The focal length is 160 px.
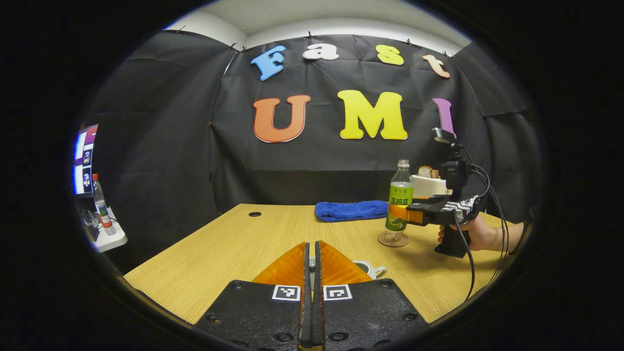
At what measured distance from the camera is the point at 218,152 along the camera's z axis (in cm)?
73.9

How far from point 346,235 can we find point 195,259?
1.306ft

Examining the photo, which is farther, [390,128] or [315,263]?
[390,128]

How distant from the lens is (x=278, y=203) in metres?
0.736

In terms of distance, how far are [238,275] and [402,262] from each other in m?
0.328

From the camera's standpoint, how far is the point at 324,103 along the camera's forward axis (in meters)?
0.697

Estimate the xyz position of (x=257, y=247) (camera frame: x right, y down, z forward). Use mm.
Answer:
(-134, 199, 333)

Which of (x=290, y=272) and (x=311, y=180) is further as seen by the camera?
(x=311, y=180)

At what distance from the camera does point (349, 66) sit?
2.179ft

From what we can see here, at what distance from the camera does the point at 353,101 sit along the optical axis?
0.666 meters

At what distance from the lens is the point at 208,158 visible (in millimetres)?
715

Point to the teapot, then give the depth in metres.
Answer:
[370,269], 0.170 metres

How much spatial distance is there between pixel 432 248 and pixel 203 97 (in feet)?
3.945

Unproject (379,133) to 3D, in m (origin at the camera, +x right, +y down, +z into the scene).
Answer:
(0.311, -0.223, 0.659)

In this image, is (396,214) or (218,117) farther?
(218,117)

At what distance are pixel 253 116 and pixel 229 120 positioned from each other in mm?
139

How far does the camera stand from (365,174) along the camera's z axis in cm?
67.4

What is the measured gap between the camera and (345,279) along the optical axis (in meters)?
0.077

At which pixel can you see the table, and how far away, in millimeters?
(232, 244), 329 millimeters
